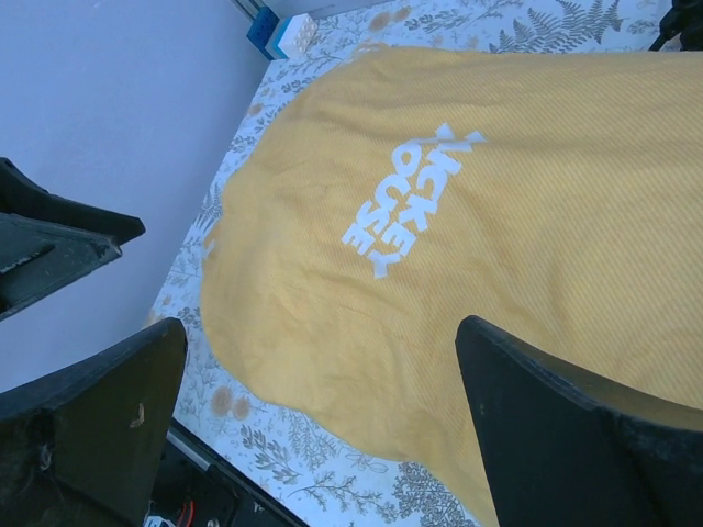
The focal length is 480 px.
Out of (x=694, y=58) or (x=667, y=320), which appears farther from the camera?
(x=694, y=58)

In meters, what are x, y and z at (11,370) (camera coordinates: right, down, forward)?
(-0.519, 0.164, 0.686)

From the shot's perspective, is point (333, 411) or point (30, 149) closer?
point (333, 411)

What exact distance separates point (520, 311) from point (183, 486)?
1.574 ft

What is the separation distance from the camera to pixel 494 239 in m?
0.28

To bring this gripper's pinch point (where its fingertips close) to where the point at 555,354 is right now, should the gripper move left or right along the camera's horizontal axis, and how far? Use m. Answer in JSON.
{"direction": "right", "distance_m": 0.116}

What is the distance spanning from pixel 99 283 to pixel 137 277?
64 millimetres

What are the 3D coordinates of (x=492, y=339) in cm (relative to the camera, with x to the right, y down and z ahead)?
(3.5, 1.9, 12.2)

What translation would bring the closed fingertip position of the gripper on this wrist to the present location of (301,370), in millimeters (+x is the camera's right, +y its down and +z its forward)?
(-33, 71, 252)

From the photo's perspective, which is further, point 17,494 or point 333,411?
point 333,411

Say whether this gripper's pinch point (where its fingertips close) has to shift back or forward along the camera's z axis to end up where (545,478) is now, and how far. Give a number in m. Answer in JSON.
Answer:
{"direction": "back", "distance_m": 0.057}

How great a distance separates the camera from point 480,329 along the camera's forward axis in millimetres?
132

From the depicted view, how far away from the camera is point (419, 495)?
0.43 m

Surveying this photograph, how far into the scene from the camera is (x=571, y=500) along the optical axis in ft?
0.27

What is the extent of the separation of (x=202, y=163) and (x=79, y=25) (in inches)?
11.04

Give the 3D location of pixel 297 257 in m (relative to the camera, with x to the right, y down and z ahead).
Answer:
(-0.043, -0.005, 0.371)

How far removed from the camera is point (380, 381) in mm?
340

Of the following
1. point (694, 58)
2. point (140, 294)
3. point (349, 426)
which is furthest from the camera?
point (140, 294)

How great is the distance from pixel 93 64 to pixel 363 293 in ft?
2.08

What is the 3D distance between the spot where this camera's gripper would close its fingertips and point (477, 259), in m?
0.16

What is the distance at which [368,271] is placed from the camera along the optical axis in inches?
12.90

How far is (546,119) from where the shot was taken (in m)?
0.29

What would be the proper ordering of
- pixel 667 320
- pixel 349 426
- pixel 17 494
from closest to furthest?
pixel 17 494 < pixel 667 320 < pixel 349 426

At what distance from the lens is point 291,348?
0.41 metres

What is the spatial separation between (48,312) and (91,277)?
8.3 centimetres

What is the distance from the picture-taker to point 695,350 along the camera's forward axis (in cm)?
21.6

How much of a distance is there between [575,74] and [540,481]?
11.03 inches
